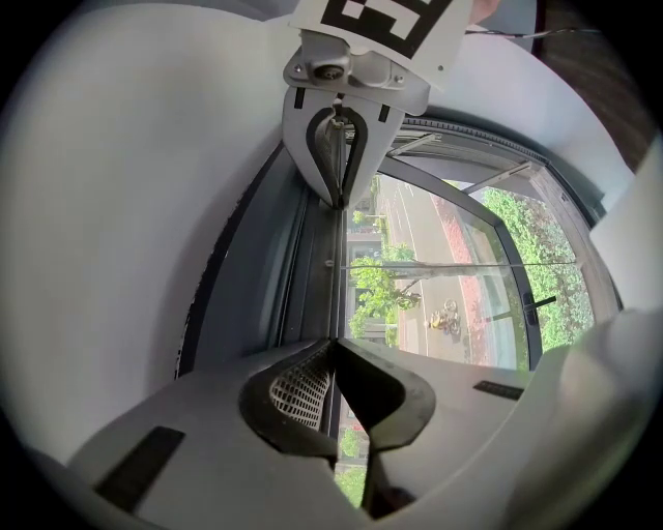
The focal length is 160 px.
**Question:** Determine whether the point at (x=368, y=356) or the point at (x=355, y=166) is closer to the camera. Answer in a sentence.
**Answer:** Looking at the point at (x=368, y=356) and the point at (x=355, y=166), the camera sits closer to the point at (x=368, y=356).

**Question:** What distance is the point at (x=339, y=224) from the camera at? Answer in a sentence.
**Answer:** In camera coordinates, the point at (x=339, y=224) has a depth of 5.5 inches.

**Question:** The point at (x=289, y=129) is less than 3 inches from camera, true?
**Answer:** no

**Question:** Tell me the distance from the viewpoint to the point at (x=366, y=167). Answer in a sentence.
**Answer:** The camera sees the point at (x=366, y=167) at a depth of 4.6 inches.

